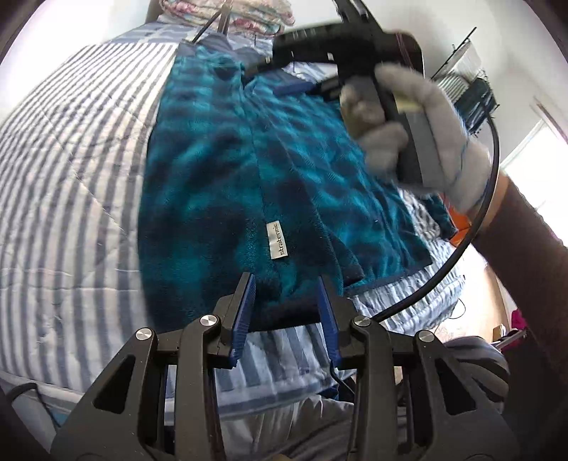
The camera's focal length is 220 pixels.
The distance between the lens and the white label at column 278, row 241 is 17 cm.
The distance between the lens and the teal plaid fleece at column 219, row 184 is 18 cm.
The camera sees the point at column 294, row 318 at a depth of 14 cm.
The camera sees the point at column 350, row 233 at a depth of 25 cm.
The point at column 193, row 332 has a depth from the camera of 7 cm.
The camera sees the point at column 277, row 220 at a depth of 18 cm.
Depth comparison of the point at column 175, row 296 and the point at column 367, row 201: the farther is the point at column 367, row 201.
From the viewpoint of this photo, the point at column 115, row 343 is 10 cm away.
